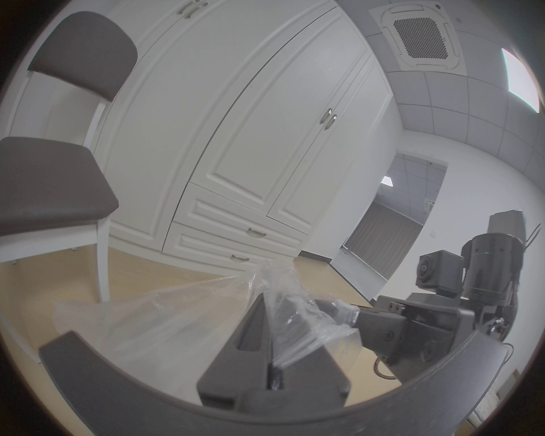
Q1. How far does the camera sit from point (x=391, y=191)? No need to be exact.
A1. about 4.4 m

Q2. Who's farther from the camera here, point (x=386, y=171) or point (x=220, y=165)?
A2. point (x=386, y=171)

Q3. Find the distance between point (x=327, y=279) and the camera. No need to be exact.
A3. about 1.7 m

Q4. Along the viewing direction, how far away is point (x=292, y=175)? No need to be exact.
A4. about 0.7 m

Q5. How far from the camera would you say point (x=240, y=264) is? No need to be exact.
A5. about 0.8 m

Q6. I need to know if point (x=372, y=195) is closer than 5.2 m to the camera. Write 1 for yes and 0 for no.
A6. 1

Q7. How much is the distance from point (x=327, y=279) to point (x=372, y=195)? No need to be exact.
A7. about 1.6 m

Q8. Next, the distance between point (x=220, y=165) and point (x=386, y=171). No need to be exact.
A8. about 2.8 m

